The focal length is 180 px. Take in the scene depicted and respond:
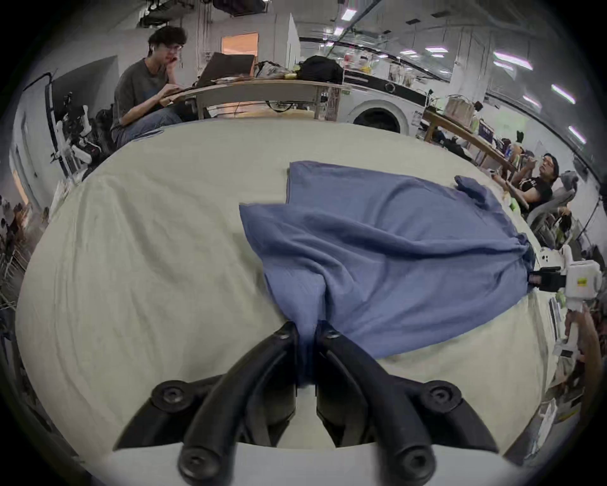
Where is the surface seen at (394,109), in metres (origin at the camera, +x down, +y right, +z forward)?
(-0.885, 0.596, 0.864)

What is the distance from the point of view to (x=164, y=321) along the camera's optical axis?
0.160m

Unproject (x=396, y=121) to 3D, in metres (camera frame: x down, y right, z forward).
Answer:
(-0.829, 0.626, 0.925)

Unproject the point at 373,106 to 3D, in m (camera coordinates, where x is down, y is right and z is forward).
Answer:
(-0.873, 0.441, 0.871)

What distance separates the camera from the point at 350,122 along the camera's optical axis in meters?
0.980

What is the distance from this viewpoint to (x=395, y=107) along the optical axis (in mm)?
858

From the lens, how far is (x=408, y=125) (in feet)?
3.066

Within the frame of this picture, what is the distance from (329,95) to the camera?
80.3 cm

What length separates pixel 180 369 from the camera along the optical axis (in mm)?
132

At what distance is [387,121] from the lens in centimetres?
94.9

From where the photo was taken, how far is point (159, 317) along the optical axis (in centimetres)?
16.1

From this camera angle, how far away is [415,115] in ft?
2.877
